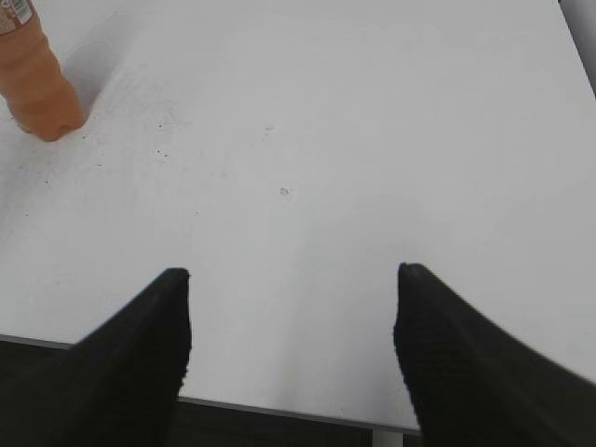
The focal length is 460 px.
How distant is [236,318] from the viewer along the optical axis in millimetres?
345

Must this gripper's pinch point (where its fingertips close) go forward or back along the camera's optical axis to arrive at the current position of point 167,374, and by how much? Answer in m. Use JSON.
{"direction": "back", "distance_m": 0.021}

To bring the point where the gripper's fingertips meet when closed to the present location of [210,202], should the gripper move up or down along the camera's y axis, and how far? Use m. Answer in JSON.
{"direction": "up", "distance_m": 0.029}

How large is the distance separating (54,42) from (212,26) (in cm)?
18.8

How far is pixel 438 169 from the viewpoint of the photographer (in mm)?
436

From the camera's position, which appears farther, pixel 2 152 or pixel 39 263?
pixel 2 152

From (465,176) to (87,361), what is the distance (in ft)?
1.332

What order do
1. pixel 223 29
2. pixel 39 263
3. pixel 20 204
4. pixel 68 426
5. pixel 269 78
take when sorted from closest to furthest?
pixel 68 426
pixel 39 263
pixel 20 204
pixel 269 78
pixel 223 29

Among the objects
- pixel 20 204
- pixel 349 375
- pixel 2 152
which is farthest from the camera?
pixel 2 152

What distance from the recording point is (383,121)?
1.557 feet

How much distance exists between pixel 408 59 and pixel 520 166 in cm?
18.6

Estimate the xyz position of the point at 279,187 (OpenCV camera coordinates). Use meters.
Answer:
(-0.019, -0.017, 0.420)

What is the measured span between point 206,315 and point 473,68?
405 millimetres

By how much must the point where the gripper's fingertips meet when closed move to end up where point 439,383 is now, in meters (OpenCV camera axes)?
(0.029, 0.010, -0.028)

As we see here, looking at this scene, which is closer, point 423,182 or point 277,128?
point 423,182

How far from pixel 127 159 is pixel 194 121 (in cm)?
7.8

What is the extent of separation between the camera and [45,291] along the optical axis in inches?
14.05

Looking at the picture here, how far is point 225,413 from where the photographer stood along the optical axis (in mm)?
323

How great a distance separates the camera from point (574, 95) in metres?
0.501

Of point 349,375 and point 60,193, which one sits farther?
point 60,193

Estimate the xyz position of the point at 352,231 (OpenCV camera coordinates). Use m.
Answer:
(0.045, 0.021, 0.392)

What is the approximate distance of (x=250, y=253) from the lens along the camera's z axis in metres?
0.378

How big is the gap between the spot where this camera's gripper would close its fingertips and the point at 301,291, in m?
0.241

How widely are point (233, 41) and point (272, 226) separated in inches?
10.87

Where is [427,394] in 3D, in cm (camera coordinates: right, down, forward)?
(2.8, 4.1, 9.9)

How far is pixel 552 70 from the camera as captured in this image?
20.74 inches

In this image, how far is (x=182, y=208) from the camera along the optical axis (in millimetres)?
405
